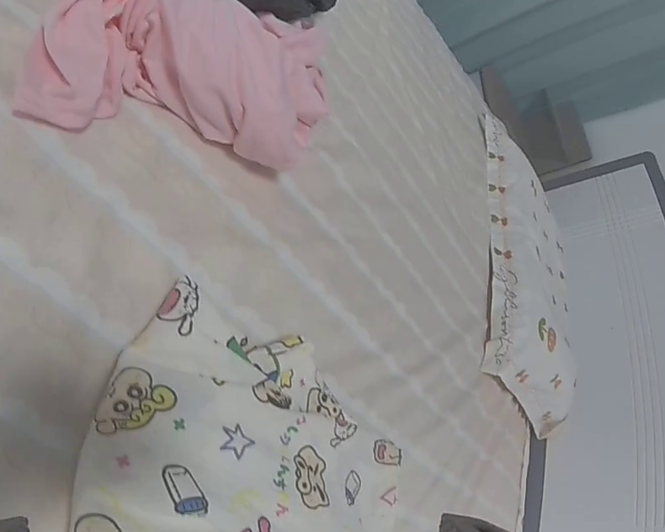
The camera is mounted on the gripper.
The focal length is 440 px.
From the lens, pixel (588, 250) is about 1.24 m away.
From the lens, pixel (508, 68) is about 1.59 m away.
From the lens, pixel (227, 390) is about 0.27 m away.
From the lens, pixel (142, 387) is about 0.23 m away.
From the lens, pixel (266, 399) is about 0.29 m away.
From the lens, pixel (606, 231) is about 1.25 m away.
